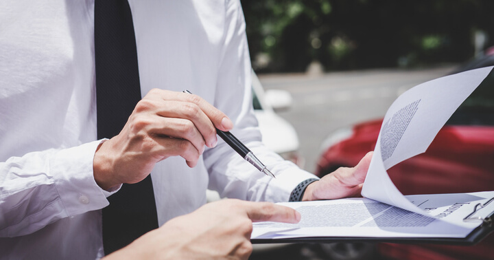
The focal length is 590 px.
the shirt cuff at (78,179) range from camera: 71.5 cm
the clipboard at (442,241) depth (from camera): 63.2 cm
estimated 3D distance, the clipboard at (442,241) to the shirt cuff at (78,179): 42.6 cm
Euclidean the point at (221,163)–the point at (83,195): 24.2 cm
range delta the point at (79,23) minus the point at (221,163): -11.8 cm
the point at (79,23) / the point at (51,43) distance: 4.9 cm
